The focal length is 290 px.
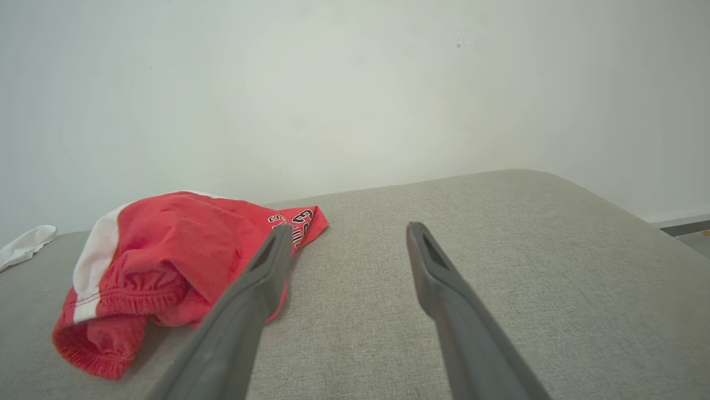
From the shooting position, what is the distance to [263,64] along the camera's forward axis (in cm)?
53.8

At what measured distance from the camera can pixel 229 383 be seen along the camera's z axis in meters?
0.061

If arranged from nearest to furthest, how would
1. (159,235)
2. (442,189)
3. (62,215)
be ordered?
(159,235), (442,189), (62,215)

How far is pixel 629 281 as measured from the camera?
239 mm

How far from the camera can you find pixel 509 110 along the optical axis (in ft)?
1.928

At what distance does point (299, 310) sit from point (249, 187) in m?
0.447

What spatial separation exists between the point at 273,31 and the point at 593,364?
619 mm

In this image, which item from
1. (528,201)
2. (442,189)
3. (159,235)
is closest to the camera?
(159,235)

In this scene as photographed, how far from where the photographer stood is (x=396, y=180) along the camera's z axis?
0.644 m

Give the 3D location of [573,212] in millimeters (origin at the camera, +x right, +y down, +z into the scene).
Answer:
(271, 16, 344)

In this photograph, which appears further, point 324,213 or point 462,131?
point 462,131

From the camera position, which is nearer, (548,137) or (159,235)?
(159,235)

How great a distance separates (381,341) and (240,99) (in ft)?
1.714

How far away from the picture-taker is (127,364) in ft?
0.687

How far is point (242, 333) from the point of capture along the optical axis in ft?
0.228

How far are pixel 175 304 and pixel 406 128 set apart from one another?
511 mm

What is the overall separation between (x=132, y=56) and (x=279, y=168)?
0.340 metres

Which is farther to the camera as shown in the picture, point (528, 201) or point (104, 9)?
point (104, 9)

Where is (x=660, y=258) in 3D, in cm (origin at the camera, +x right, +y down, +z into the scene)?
(29.7, 5.7, 26.0)

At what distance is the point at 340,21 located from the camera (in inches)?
20.23

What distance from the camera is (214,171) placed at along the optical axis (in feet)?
2.028

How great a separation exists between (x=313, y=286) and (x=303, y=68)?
43.4cm

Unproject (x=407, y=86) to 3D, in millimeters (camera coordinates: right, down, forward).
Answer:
(105, -226, 562)
